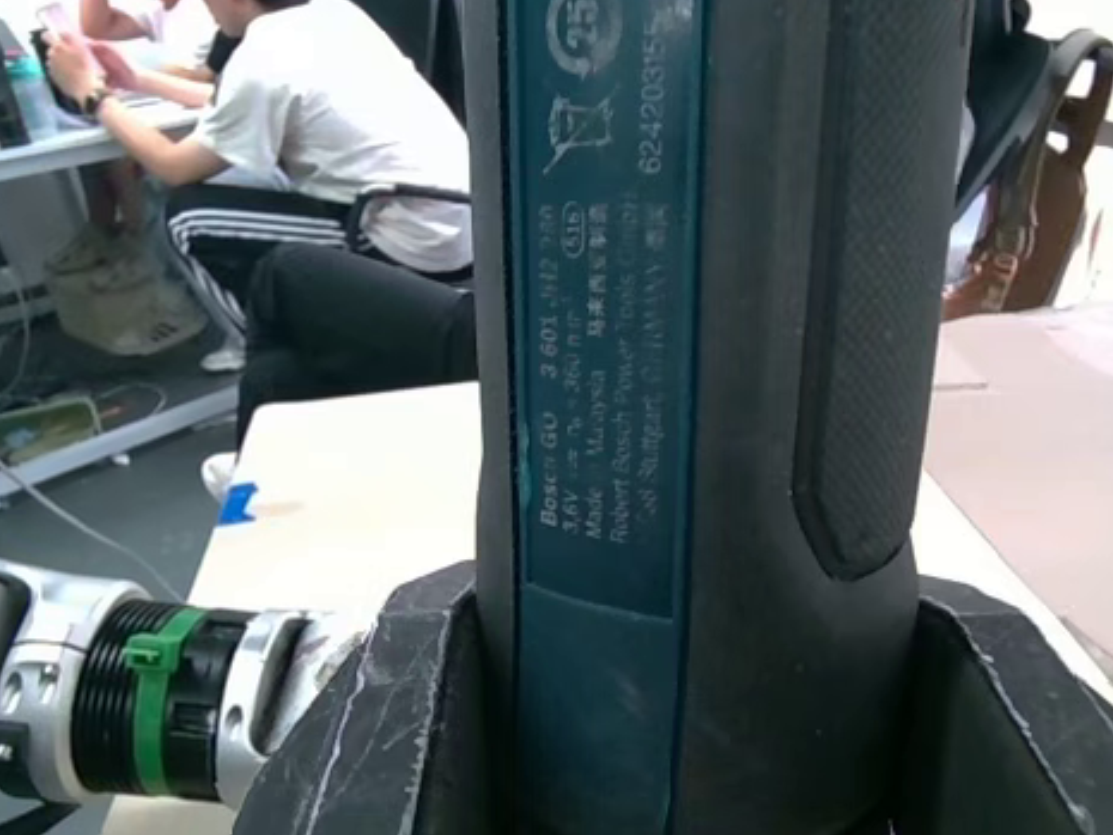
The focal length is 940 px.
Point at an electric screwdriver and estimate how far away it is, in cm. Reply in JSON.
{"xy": [714, 113], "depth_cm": 5.8}
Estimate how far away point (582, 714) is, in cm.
7.1
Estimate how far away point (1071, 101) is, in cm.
116.3
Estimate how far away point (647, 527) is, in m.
0.065
